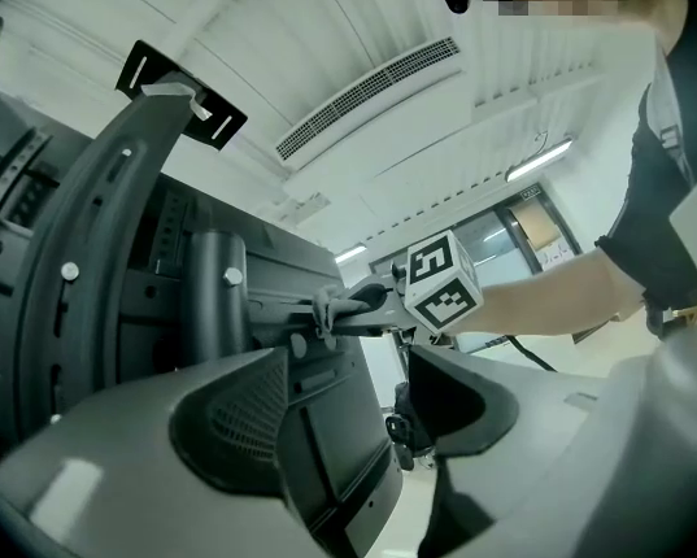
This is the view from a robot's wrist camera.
(1) Which one is closer to the lens, point x=456, y=144 or point x=375, y=417, in this image?
A: point x=456, y=144
B: point x=375, y=417
Solution: B
(2) Which one is closer to the lens, point x=325, y=343 or point x=388, y=199, in this image?
A: point x=325, y=343
B: point x=388, y=199
Solution: A
(3) Which one is closer to the lens, point x=493, y=143 or point x=419, y=209, in this image?
A: point x=493, y=143
B: point x=419, y=209
Solution: A
(4) Estimate depth: point x=499, y=170.
A: 1.35 meters
B: 2.37 meters
C: 4.15 meters
D: 0.77 meters
Solution: B
(5) Point x=325, y=343 and point x=493, y=143: distance?
A: 5.09 meters
B: 1.76 meters
C: 1.03 meters
D: 2.99 meters
Solution: D
(6) How far is point x=499, y=170 from point x=456, y=144?
A: 1.36 meters
B: 0.67 meters
Solution: A
